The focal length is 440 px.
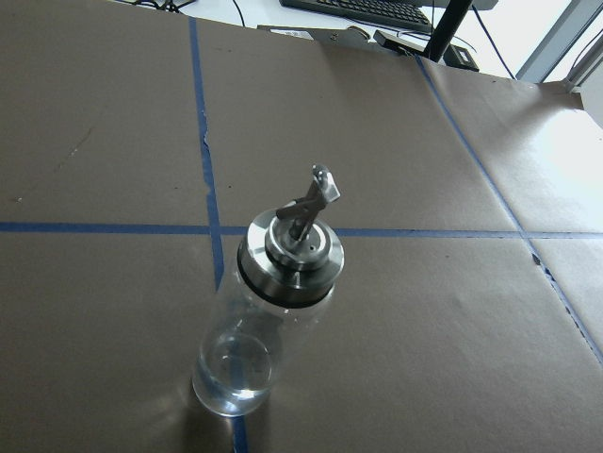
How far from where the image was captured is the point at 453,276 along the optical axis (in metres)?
0.479

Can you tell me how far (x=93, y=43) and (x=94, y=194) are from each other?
24.9 centimetres

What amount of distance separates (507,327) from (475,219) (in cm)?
15.3

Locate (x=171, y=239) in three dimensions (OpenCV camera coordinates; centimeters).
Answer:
(-11.8, 1.3, 39.4)

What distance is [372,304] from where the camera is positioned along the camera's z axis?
1.376ft

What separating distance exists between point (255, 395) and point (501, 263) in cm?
35.7

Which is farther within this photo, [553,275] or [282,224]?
[553,275]

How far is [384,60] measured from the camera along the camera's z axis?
2.501 ft

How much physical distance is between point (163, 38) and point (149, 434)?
1.648 feet

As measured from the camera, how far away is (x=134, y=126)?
46.8 cm

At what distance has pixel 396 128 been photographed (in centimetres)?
63.3

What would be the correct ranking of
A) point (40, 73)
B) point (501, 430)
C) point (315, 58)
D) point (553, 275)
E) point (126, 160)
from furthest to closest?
point (315, 58)
point (553, 275)
point (40, 73)
point (126, 160)
point (501, 430)

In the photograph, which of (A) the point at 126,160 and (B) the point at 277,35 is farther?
(B) the point at 277,35

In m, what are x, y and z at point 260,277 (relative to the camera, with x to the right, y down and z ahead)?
(-0.020, 0.025, 0.210)

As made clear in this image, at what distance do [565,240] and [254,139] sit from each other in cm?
43.9

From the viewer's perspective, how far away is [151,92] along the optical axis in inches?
20.14

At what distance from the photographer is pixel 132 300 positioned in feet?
1.135

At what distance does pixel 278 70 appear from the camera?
24.87 inches

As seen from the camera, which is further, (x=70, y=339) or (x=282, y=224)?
(x=70, y=339)

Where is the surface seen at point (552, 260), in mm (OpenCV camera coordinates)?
(319, 45, 556)

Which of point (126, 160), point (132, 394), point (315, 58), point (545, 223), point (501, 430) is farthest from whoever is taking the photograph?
point (315, 58)

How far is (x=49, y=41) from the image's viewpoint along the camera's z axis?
512 millimetres

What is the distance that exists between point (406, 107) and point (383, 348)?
42.4cm
